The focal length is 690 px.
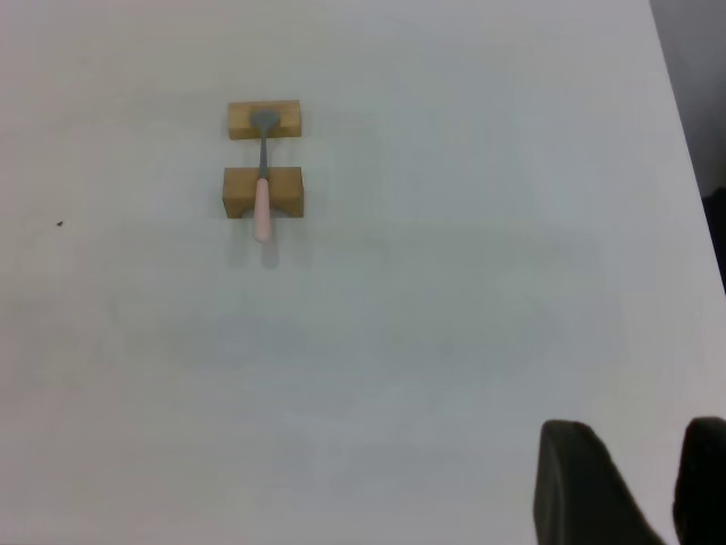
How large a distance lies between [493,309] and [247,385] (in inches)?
7.44

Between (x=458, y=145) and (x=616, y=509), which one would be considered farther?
(x=458, y=145)

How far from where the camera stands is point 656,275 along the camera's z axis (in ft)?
1.766

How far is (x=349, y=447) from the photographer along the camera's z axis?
18.34 inches

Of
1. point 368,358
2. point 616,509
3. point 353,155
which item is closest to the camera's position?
point 616,509

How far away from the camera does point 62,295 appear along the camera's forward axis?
512 millimetres

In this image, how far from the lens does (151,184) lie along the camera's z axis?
0.561 meters

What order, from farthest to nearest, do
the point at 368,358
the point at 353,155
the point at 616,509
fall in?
the point at 353,155 → the point at 368,358 → the point at 616,509

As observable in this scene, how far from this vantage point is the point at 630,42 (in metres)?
0.657

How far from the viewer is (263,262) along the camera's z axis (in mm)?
531

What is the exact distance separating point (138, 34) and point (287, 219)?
0.245 meters

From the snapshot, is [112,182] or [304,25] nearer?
[112,182]

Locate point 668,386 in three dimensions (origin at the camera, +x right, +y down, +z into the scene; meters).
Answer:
(0.215, 0.081, 0.495)

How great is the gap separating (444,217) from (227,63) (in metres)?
0.246

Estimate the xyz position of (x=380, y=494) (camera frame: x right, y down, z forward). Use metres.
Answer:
(0.011, 0.144, 0.452)

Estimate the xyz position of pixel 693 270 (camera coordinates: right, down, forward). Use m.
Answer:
(0.254, -0.002, 0.542)

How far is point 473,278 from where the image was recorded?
531mm

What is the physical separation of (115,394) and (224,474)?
9.5 centimetres

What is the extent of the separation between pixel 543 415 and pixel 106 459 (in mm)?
295

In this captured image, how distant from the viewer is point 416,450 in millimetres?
467

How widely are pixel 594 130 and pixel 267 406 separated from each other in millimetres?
364

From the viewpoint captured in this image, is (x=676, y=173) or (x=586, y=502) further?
(x=676, y=173)

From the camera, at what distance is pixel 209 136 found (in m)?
0.588
